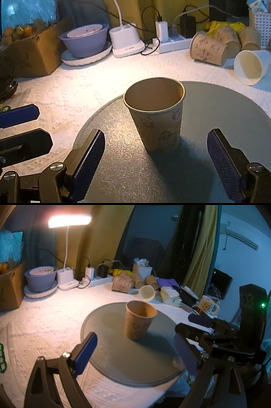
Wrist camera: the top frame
Operator: longest dimension the brown printed paper cup located at x=155, y=114
Robot: ~0.097 m
Operator: Work out how far the brown printed paper cup located at x=155, y=114 is from the camera's viewpoint.
Robot: ~0.175 m
Operator: how far the brown printed paper cup located at x=155, y=114 from the white embossed cloth located at x=77, y=94
Robot: ~0.266 m
